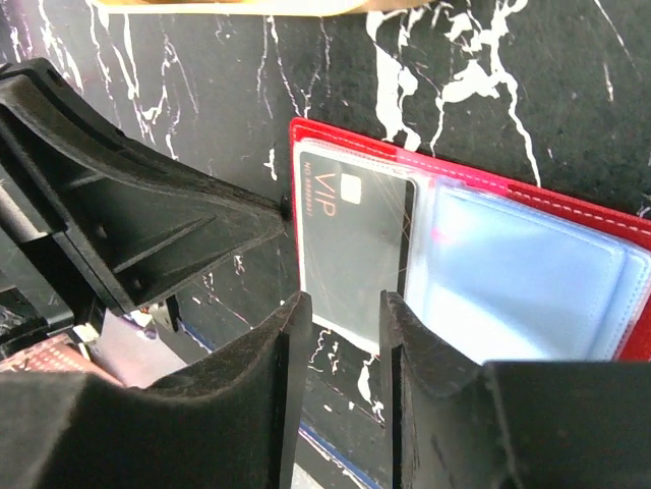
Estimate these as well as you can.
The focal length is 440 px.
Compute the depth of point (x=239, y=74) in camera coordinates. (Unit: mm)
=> about 212 mm
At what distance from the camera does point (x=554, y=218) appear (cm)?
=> about 12.3 cm
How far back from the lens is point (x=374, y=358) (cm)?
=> about 22.6 cm
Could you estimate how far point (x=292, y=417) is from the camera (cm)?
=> about 10.5 cm
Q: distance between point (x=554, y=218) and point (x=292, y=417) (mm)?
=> about 91 mm
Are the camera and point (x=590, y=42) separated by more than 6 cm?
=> yes
